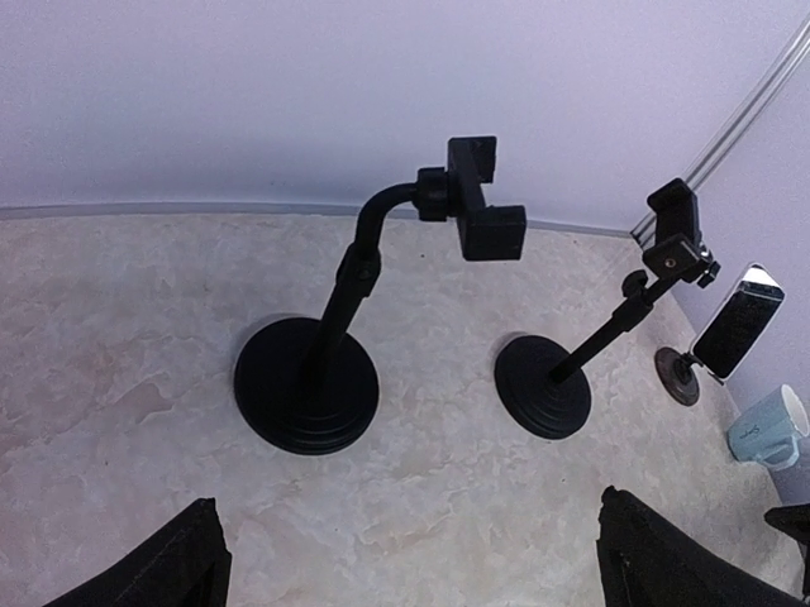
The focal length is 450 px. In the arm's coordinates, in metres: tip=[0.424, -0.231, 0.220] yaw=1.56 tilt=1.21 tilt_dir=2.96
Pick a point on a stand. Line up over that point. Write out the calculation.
Stand: pixel (541, 382)
Spot straight below the gripper: (283, 584)
Error right in the picture ≈ 0.215 m
Error up in the picture ≈ 0.186 m
Picture right, in the arm's axes = (cos(yaw), sin(yaw)) = (cos(1.56), sin(1.56)) = (0.011, 1.000)
Picture up, in the arm's axes = (-sin(yaw), cos(yaw)) = (-1.000, 0.011)
Move = error right × picture right + error up × picture up = 0.215 × (0.011, 1.000) + 0.186 × (-1.000, 0.011) = (-0.184, 0.217) m
Target = tip + move = (0.424, -0.231) + (-0.184, 0.217) = (0.240, -0.014) m
Length of the move = √((-0.184)² + 0.217²) = 0.285 m
Lined up before moving (within 0.02 m)? 0.285 ≥ 0.02, so no
